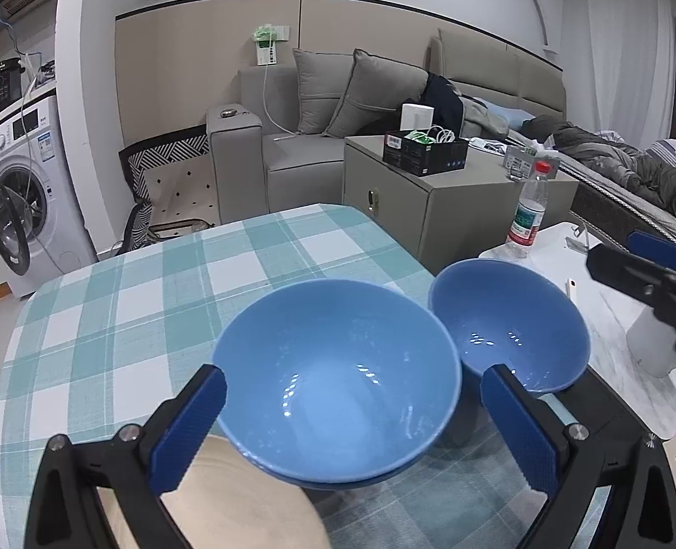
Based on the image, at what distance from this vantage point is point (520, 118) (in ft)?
4.903

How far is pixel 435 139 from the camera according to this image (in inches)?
26.50

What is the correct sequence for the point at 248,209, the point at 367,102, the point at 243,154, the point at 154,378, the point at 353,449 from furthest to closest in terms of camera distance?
the point at 367,102 > the point at 248,209 > the point at 243,154 > the point at 154,378 > the point at 353,449

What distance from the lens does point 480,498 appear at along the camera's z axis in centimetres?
18.3

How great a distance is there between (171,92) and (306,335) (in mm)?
1672

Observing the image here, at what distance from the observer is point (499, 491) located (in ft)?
0.607

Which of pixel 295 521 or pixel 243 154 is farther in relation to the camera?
pixel 243 154

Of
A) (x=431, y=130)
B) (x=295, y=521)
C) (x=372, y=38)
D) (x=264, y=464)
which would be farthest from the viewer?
(x=372, y=38)

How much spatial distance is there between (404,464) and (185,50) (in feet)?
5.979

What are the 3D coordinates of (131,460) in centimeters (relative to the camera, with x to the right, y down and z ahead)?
(-5.0, 4.4, 5.0)

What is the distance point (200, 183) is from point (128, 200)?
454mm

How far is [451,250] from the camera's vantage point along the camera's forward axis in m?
0.691

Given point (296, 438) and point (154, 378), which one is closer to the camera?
point (296, 438)

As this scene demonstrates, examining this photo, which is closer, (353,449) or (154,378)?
(353,449)

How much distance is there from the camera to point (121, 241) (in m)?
1.158

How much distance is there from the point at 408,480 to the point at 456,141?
662 millimetres

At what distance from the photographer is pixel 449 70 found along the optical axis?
158.9 centimetres

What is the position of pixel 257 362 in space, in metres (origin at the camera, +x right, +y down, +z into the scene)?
(-0.064, 0.069, 0.228)

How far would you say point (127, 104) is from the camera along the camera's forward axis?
1165 millimetres

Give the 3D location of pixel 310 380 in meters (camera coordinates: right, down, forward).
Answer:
(-0.024, 0.090, 0.249)

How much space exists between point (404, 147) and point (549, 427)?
0.631 metres

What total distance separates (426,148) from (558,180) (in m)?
0.532

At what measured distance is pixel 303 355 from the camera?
256 millimetres
